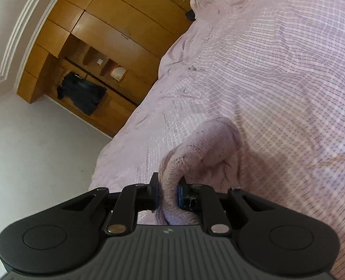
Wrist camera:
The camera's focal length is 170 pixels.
Estimate how far from the lens the surface at (146,13) is. (Unit: cm)
=> Around 209.0 cm.
Estimate how far from the lens the surface at (278,119) is. (Unit: cm)
=> Around 22.3 cm.
Estimate how far from the lens the surface at (136,145) is. (Unit: cm)
=> Around 80.3 cm.
Estimate how far from the lens the surface at (162,63) is. (Unit: cm)
=> Around 118.4 cm.
Estimate how far from the lens the surface at (189,3) is. (Unit: cm)
=> Around 206.0 cm.
Estimate how far from the lens the surface at (251,182) is. (Unit: cm)
=> Around 21.4 cm.
